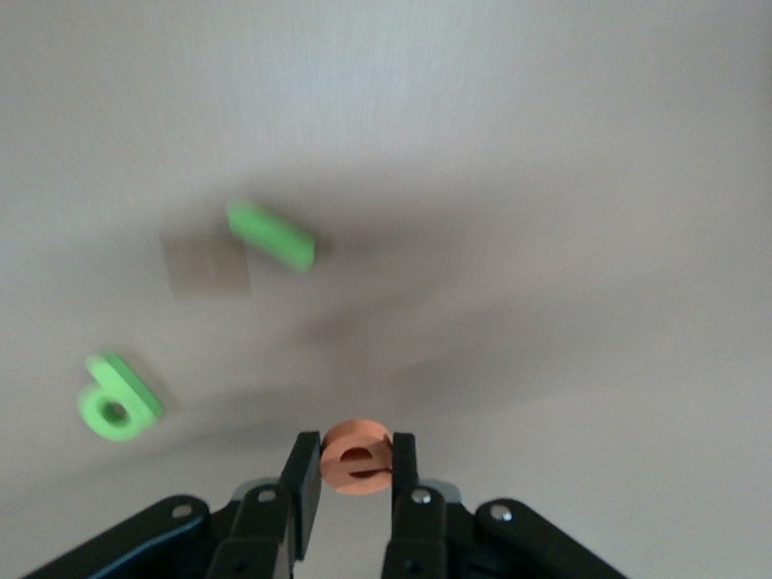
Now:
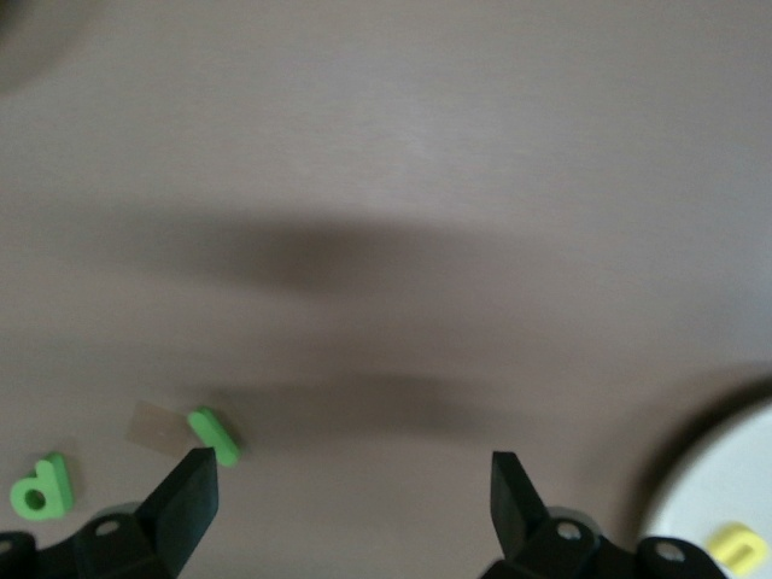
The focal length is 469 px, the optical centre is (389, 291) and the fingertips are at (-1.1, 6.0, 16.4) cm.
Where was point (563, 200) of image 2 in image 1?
out of view
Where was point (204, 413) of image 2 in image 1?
[245, 206]
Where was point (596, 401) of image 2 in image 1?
out of view
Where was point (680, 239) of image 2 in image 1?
out of view
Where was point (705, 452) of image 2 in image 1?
out of view
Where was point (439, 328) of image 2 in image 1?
out of view
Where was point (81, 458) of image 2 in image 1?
[139, 347]
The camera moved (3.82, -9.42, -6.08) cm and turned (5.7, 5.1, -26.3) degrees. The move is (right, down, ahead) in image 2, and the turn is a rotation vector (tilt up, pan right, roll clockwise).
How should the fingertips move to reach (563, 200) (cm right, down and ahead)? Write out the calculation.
In image 1: out of view, so can't triangulate
Depth ≈ 21.6 cm
Right of the camera = (x - centre x) · depth / focal length = (563 - 389) · 21.6 / 469 = 8.0 cm
Down from the camera = (y - centre y) · depth / focal length = (200 - 291) · 21.6 / 469 = -4.2 cm
Offset = (right, down, depth) - fingertips = (8.0, -4.2, 21.6) - (-1.1, 6.0, 16.4) = (9.1, -10.2, 5.2) cm
Would closing now pinch that exact spot? no
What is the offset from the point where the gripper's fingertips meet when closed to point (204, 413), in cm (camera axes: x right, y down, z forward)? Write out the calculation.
In image 1: (245, 206)
Lens distortion: small
Corrected for the turn = (245, 206) rotated by (-5.7, -5.1, 26.3) degrees = (246, 186)
Shift in y = 186 - 413 = -227 px
Pixels from centre = 186 - 291 = -105 px
Depth = (focal length · move down - pixels from centre · move ahead) / shift = (469 · (-9.42) - (-105) · (-6.08)) / (-227) = (-4417.98 - 638.4) / (-227) = -5056.38 / (-227) = 22.3 cm
Right of the camera = (x - centre x) · depth / focal length = (204 - 389) · 22.3 / 469 = -8.8 cm
Down from the camera = (y - centre y) · depth / focal length = (413 - 291) · 22.3 / 469 = 5.8 cm
Offset = (right, down, depth) - fingertips = (-8.8, 5.8, 22.3) - (-1.1, 6.0, 16.4) = (-7.7, -0.2, 5.9) cm
Would closing now pinch that exact spot? no
